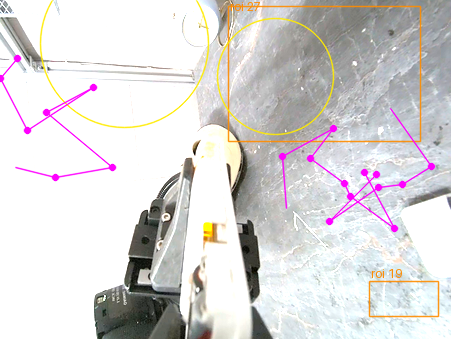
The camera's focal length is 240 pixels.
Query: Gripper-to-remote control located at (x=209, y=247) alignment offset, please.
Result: 0.0 cm to the right and 4.0 cm up should do it.
